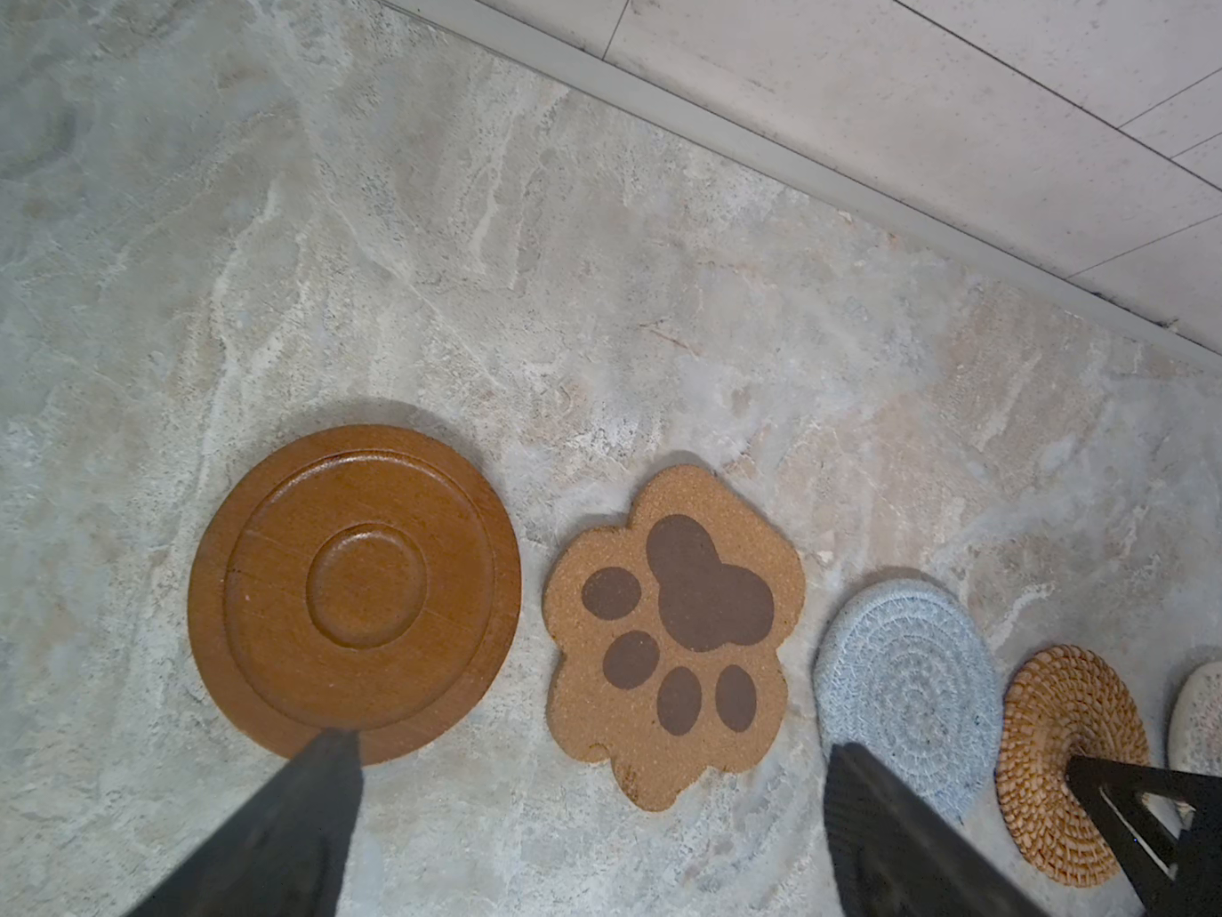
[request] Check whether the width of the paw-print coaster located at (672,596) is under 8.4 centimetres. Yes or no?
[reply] No.
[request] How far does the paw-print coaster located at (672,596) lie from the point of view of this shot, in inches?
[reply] It's roughly 9.9 inches from the lens.
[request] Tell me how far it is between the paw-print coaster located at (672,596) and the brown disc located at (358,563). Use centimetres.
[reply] It's about 12.5 centimetres.
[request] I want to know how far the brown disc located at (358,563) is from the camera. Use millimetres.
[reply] It's about 215 millimetres away.
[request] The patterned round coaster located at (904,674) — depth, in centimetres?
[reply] It's 28.2 centimetres away.
